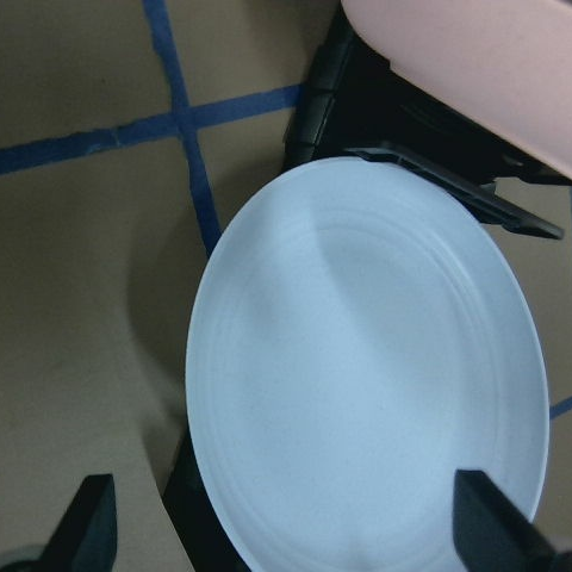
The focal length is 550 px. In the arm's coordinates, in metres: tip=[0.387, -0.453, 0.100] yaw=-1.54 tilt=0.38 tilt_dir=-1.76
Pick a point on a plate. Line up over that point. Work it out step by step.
Plate: at (365, 360)
Going straight down, the gripper lands at: (201, 396)
Offset right in the image ≈ 0.088 m
Offset up in the image ≈ 0.001 m
Image right, in the arm's axes = (cos(yaw), sin(yaw)) = (cos(-1.54), sin(-1.54)) = (0.031, -1.000)
Image up, in the arm's axes = (-sin(yaw), cos(yaw)) = (1.000, 0.031)
Move = offset right × image right + offset up × image up = 0.088 × (0.031, -1.000) + 0.001 × (1.000, 0.031) = (0.004, -0.088) m
Target = tip + move = (0.387, -0.453) + (0.004, -0.088) = (0.391, -0.541) m
Distance to move = √(0.004² + (-0.088)²) = 0.088 m
Lined up before the move (within 0.02 m)? 0.088 ≥ 0.02, so no
